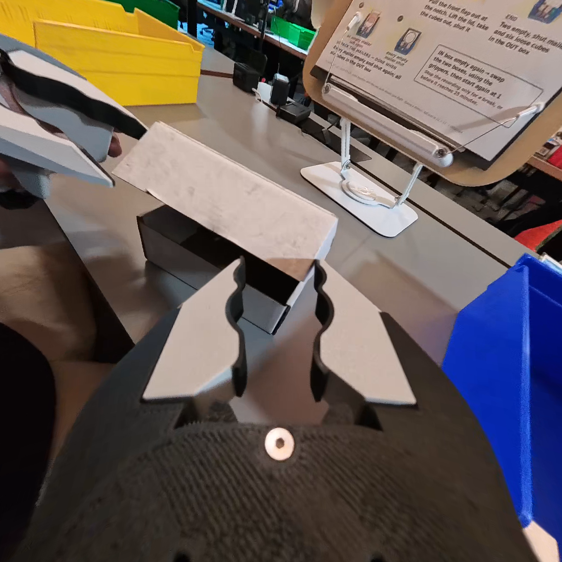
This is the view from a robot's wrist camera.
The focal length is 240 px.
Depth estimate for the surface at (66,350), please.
about 10.1 inches
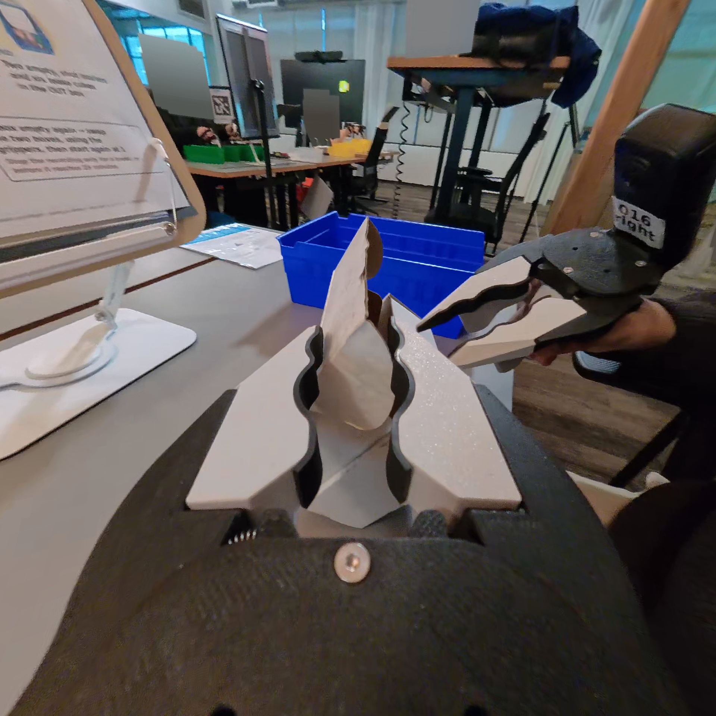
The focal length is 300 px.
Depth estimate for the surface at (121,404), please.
about 11.7 inches
